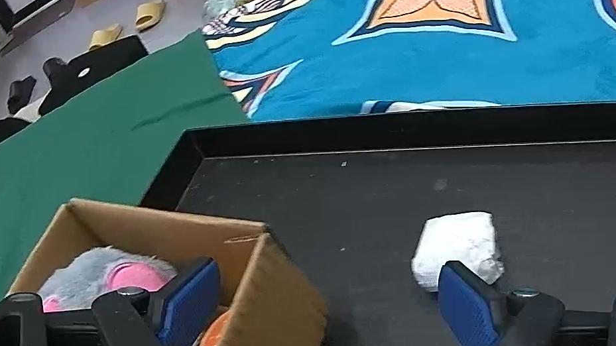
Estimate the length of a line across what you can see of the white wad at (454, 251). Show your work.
True span ≈ 4.6 cm
Endpoints: (412, 257), (497, 245)
Apparent span = √((497 - 412)² + (257 - 245)²) = 86 px
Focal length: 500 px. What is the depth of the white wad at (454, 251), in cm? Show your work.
Depth = focal length · true span / apparent span = 500 · 4.6 / 86 = 26.7 cm
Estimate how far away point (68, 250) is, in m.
0.270
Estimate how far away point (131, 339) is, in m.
0.074
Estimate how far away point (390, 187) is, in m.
0.332
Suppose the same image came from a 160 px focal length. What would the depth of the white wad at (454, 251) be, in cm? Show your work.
Depth = focal length · true span / apparent span = 160 · 4.6 / 86 = 8.6 cm
